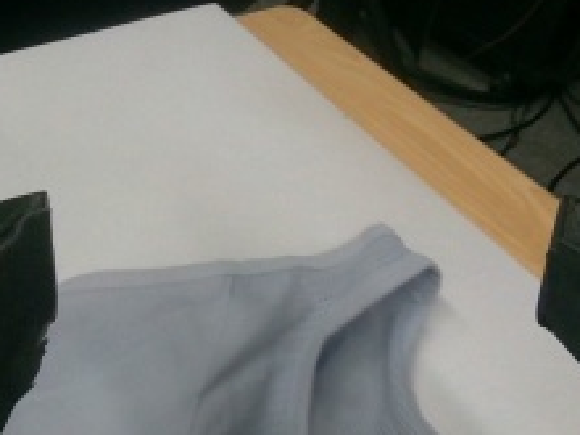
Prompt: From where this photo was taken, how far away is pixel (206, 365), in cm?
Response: Roughly 24.3 centimetres.

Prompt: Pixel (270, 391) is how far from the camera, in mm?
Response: 248 millimetres, roughly.

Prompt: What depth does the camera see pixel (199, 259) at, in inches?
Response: Roughly 13.2 inches from the viewpoint.

